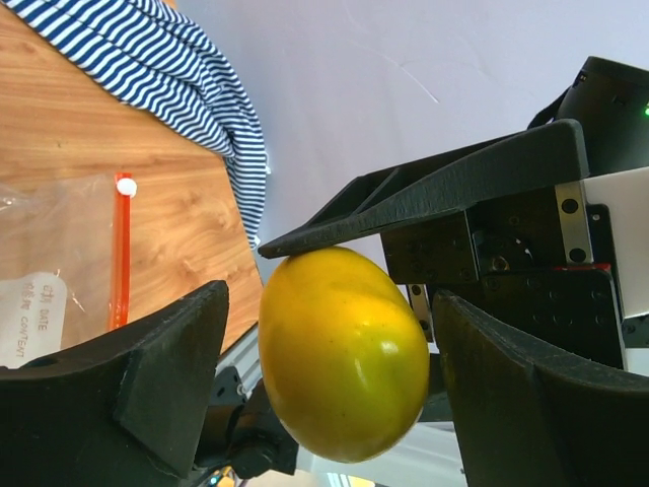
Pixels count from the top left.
Q: In image pixels, stepping by dx = x of the white label at 32,299 minus x of the yellow fruit at 343,347 moves you which way, right or left?
A: left
Q: Splitting the image with a vertical line between the yellow fruit at 343,347 and the white label at 32,299, is the white label at 32,299 in the right or left part?
A: left
Q: Suppose one were moved onto the camera's line of sight to the other, both keeping their distances. Which of the yellow fruit at 343,347 or the white label at 32,299 would be blocked?
A: the white label
Q: Is it true that the yellow fruit at 343,347 is closer to the camera than the white label at 32,299?
A: yes
